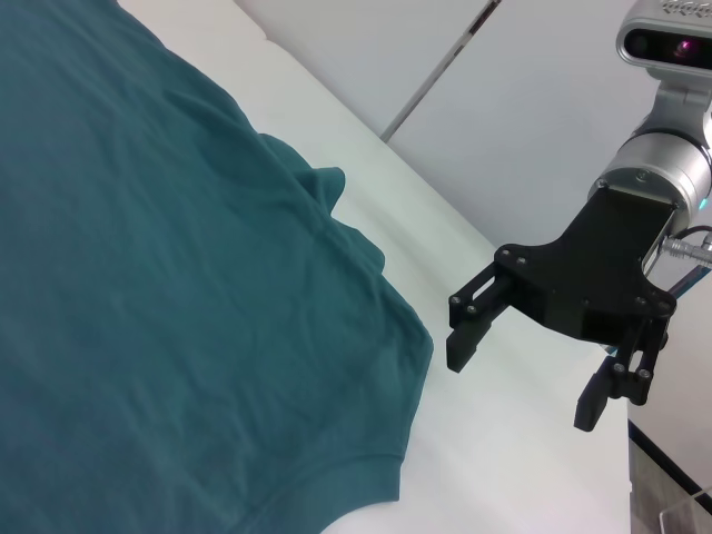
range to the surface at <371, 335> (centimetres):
44
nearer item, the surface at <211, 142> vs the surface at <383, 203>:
surface at <211, 142>
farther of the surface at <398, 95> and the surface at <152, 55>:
surface at <398, 95>
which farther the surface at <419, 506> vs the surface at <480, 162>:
surface at <480, 162>
